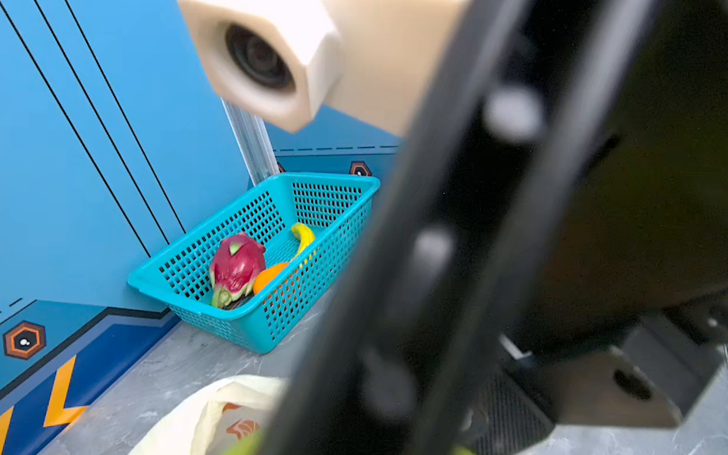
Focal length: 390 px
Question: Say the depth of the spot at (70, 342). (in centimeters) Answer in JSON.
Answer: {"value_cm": 54.1}

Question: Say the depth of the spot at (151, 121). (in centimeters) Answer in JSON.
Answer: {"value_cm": 63.5}

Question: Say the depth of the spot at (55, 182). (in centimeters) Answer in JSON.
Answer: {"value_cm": 52.8}

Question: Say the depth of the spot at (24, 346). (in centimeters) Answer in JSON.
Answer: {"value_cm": 49.8}

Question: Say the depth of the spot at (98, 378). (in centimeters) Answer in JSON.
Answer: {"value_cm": 57.2}

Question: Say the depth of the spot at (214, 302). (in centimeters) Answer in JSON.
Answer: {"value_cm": 59.8}

